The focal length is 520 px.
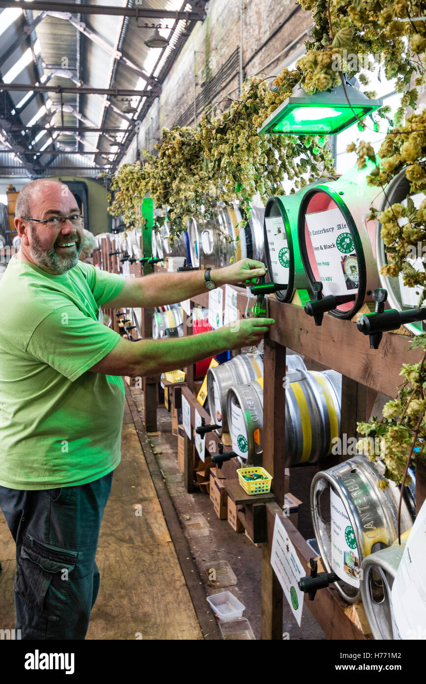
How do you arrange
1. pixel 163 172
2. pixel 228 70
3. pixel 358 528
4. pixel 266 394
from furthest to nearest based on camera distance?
pixel 228 70, pixel 163 172, pixel 266 394, pixel 358 528

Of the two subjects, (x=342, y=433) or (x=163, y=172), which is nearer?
(x=342, y=433)

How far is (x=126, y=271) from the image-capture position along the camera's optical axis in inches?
238

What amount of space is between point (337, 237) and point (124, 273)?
17.8ft

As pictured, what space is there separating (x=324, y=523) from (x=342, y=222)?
0.92 meters

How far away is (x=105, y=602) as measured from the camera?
2.53 m

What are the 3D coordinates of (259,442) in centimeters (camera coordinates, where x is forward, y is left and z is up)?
(205, -18, -40)

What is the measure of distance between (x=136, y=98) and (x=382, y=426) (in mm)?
12442

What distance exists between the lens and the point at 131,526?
319cm

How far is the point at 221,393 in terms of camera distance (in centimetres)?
230

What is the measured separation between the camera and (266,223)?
5.34 ft

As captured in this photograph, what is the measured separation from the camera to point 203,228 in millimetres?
2543

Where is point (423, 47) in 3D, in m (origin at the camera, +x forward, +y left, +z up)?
(0.72, -0.29, 0.41)

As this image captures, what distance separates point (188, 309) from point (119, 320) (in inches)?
150

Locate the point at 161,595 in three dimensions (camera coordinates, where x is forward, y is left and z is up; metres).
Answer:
(2.59, 0.26, -1.26)

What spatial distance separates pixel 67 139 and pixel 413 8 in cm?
1998

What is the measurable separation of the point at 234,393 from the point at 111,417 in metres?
0.50

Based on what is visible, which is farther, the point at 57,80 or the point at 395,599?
the point at 57,80

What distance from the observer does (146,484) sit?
12.3 feet

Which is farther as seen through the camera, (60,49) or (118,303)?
(60,49)

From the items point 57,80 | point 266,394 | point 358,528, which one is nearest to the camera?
point 358,528

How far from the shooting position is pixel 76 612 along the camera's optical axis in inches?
72.9

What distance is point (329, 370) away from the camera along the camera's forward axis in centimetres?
246
